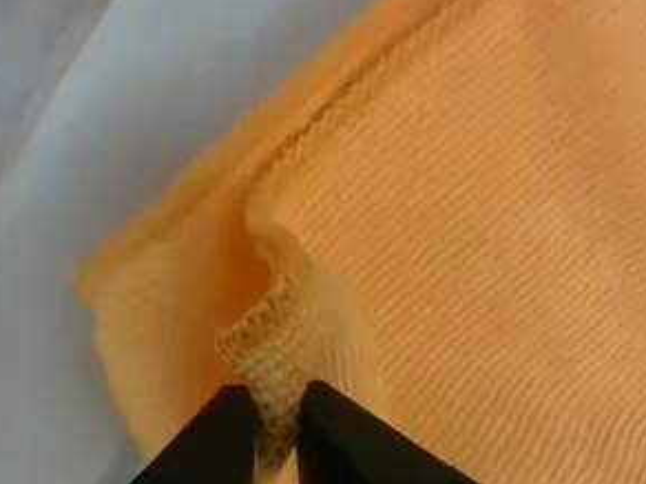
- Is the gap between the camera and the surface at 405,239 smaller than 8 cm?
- nope
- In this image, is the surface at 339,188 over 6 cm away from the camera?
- yep
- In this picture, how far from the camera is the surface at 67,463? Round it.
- 13 cm
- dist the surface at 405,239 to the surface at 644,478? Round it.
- 7 cm
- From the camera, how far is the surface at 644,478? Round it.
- 15 cm
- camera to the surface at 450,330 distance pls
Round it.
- 14 cm
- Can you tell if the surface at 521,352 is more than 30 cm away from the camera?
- nope
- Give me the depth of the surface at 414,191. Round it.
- 13 cm
